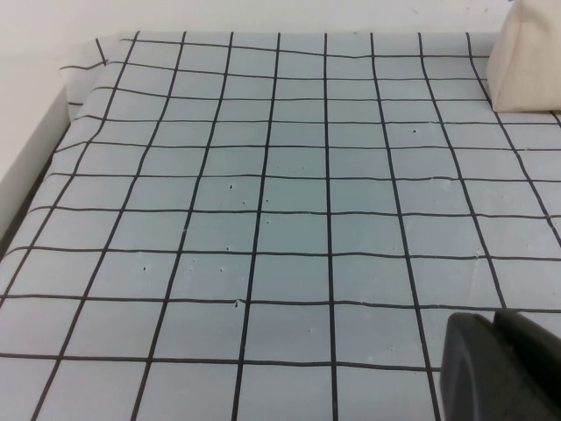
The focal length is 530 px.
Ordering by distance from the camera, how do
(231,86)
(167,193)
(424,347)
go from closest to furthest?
(424,347)
(167,193)
(231,86)

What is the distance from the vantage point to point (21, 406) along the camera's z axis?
11.35 inches

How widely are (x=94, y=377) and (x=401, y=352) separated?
0.573 ft

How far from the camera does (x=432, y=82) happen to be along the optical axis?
1.735 ft

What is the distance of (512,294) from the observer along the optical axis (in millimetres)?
335

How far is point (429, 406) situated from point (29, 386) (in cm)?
21.8

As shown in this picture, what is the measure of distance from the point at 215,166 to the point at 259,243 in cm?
10.0

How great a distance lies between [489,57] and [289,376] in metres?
0.424

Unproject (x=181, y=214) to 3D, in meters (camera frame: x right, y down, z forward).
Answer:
(-0.072, -0.002, 0.398)

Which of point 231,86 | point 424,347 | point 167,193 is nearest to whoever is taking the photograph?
point 424,347

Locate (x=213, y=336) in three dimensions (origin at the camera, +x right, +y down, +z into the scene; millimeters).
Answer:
(-38, 71, 316)

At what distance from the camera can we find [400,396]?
0.285 meters

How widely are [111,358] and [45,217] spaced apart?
14.7 cm

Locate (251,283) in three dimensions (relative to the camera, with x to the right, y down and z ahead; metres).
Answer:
(-0.017, 0.043, 0.345)

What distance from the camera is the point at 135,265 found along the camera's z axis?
36.1cm

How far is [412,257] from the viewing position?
359 millimetres

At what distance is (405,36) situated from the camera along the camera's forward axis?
590 mm

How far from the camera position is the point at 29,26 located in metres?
0.614

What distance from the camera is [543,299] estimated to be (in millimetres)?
331

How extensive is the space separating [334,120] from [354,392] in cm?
27.1

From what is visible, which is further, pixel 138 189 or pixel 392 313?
pixel 138 189

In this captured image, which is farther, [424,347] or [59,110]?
[59,110]
